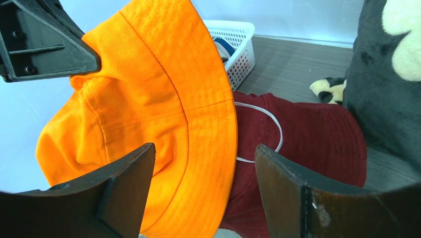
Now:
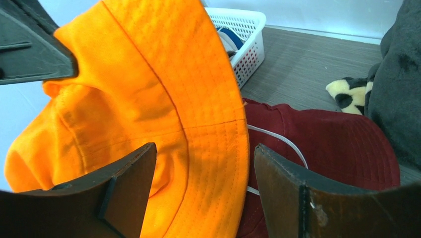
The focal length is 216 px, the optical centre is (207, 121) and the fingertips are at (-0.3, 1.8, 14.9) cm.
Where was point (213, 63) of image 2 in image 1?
[206, 55]
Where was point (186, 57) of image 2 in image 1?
[186, 52]
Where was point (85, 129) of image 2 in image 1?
[105, 112]
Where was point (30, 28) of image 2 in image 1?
[64, 33]
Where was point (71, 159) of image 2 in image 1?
[95, 136]
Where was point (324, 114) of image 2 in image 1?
[304, 103]
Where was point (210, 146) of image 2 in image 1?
[205, 124]
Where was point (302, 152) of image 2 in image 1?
[281, 128]
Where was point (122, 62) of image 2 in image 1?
[136, 57]
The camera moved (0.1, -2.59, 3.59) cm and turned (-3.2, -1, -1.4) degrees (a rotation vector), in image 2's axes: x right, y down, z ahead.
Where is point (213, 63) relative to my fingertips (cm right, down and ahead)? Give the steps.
In image 1: (206, 55)
Lens distortion: small
With the camera's turn undone = (206, 55) rotated by (3.2, 1, 1.4) degrees = (212, 42)
Shift in y = 42 − 63 = -21 px
Pixels from centre = 42 − 121 = -79 px
Depth = (focal length × move down − pixels from centre × move ahead) ÷ shift = (216 × (-2.59) − (-79) × 3.59) ÷ (-21) = (-559.44 − (-283.61)) ÷ (-21) = -275.83 ÷ (-21) = 13.1 cm
Right of the camera = (x − centre x) × depth ÷ focal length = (213 − 207) × 13.1 ÷ 216 = 0.4 cm
Down from the camera = (y − centre y) × depth ÷ focal length = (63 − 121) × 13.1 ÷ 216 = -3.5 cm
From the fingertips = (right, down, depth) − fingertips = (0.4, -3.5, 13.1) − (-0.3, 1.8, 14.9) = (0.7, -5.3, -1.8) cm
Between the fingers? no
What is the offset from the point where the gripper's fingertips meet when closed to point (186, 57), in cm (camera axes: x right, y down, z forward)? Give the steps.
In image 1: (186, 52)
Lens distortion: small
With the camera's turn undone = (186, 52) rotated by (3.2, 1, 1.4) degrees = (191, 38)
Shift in y = 38 − 57 = -19 px
Pixels from centre = 38 − 121 = -83 px
Depth = (focal length × move down − pixels from centre × move ahead) ÷ shift = (216 × (-2.59) − (-83) × 3.59) ÷ (-19) = (-559.44 − (-297.97)) ÷ (-19) = -261.47 ÷ (-19) = 13.8 cm
Right of the camera = (x − centre x) × depth ÷ focal length = (186 − 207) × 13.8 ÷ 216 = -1.3 cm
Down from the camera = (y − centre y) × depth ÷ focal length = (57 − 121) × 13.8 ÷ 216 = -4.1 cm
From the fingertips = (right, down, depth) − fingertips = (-1.3, -4.1, 13.8) − (-0.3, 1.8, 14.9) = (-1.0, -5.9, -1.1) cm
Between the fingers? no
